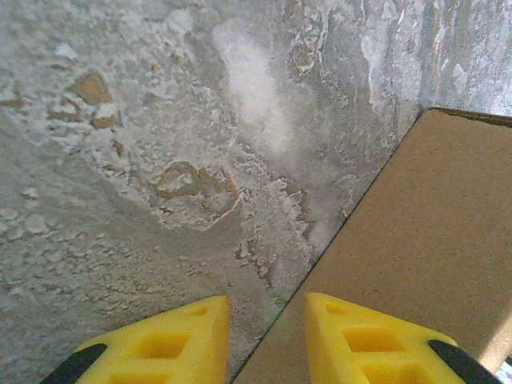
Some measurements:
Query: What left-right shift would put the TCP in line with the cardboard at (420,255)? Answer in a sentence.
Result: Seen from the wrist camera, the cardboard is offset from the fingertips by 47 millimeters to the right.
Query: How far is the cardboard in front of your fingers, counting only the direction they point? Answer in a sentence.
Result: Projected onto the approach axis, the distance from the fingertips to the cardboard comes to 8 millimeters.
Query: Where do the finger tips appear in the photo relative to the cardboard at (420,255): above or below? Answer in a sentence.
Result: The finger tips appear below the cardboard at (420,255) in the photo.
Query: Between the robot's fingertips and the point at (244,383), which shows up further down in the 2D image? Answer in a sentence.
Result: In the 2D image, the point at (244,383) appears further down.
